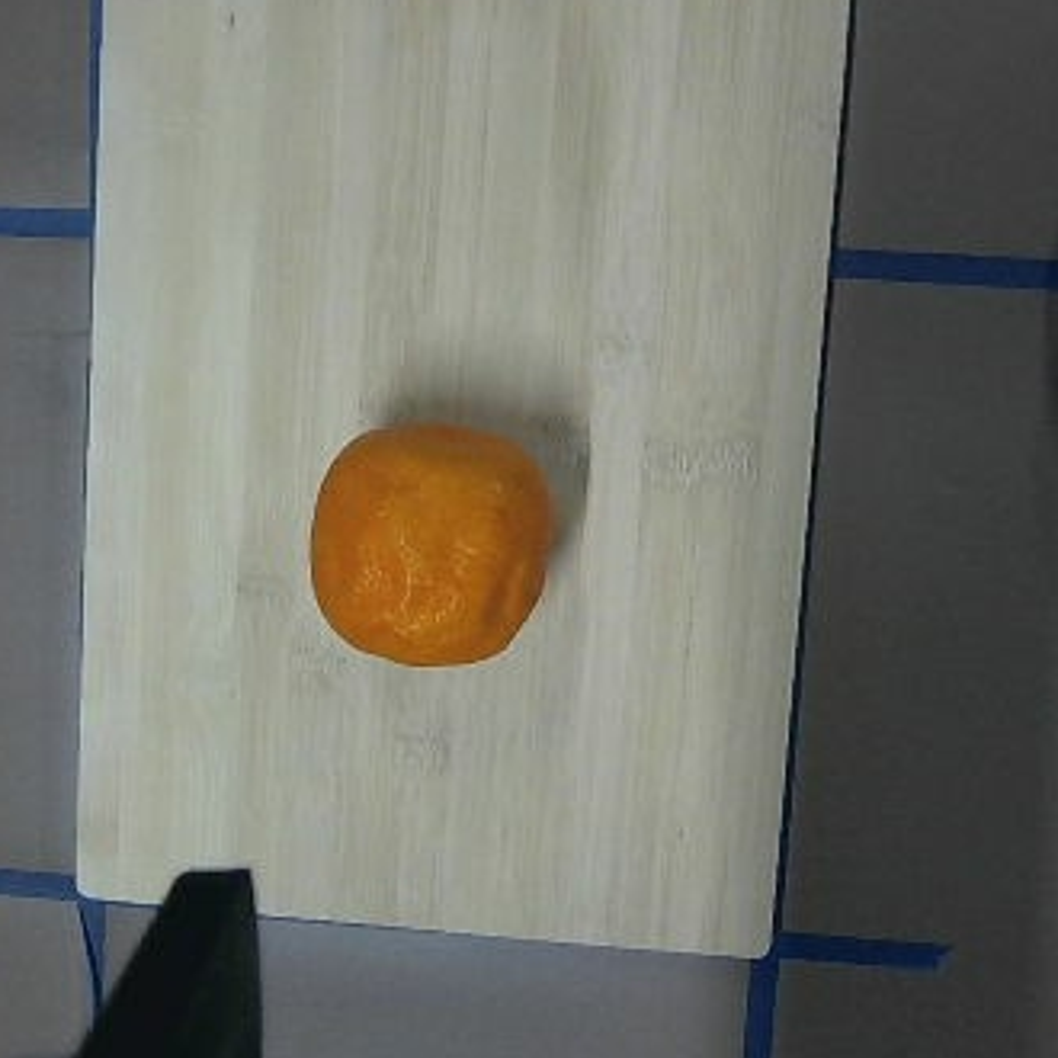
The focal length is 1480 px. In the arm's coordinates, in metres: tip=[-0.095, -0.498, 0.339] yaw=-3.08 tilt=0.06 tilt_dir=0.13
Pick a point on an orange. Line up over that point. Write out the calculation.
Orange: at (431, 546)
Spot straight below the gripper: (681, 434)
Error right in the image ~ -0.074 m
Error up in the image ~ -0.025 m
Image right, in the arm's axes = (cos(yaw), sin(yaw)) = (cos(-3.08), sin(-3.08)) = (-0.998, -0.062)
Image up, in the arm's axes = (-sin(yaw), cos(yaw)) = (0.062, -0.998)
Move = error right * image right + error up * image up = -0.074 * (-0.998, -0.062) + (-0.025) * (0.062, -0.998) = (0.072, 0.030) m
Target = tip + move = (-0.095, -0.498) + (0.072, 0.030) = (-0.023, -0.468) m
Distance to move = sqrt(0.072**2 + 0.030**2) = 0.078 m
Lined up before moving (within 0.02 m)? 0.078 >= 0.02, so no
